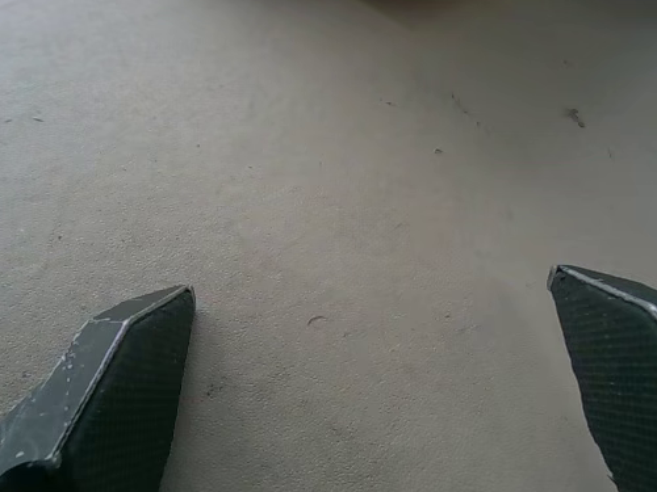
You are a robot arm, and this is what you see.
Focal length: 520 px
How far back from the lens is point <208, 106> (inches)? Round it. 5
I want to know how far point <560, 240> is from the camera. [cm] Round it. 13
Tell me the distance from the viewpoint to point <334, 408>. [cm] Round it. 10
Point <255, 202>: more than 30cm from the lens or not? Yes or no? no
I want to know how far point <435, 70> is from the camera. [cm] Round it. 16
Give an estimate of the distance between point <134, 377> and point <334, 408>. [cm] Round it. 4
